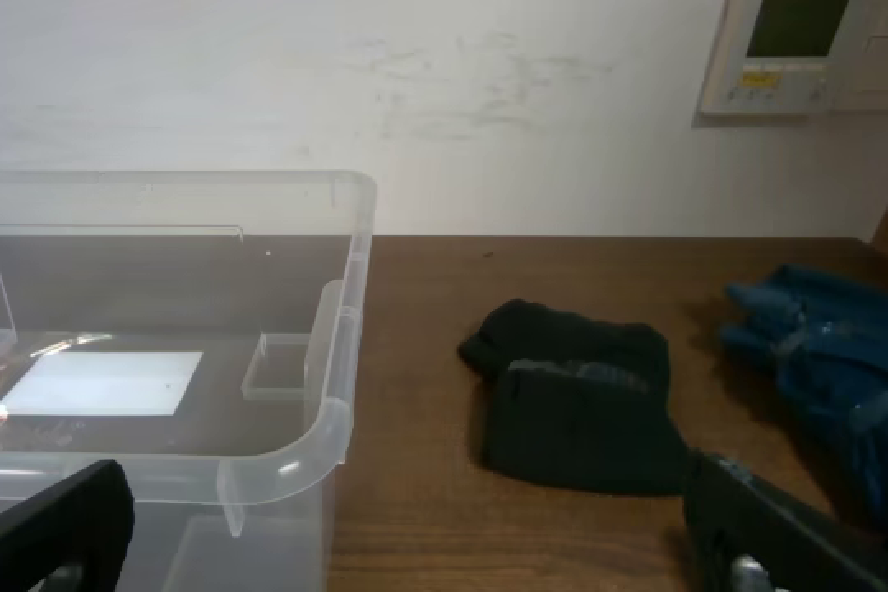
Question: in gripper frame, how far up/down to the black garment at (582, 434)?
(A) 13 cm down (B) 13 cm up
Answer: A

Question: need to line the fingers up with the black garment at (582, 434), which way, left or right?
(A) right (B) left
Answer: A

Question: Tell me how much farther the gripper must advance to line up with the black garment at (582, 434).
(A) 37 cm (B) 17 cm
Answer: B

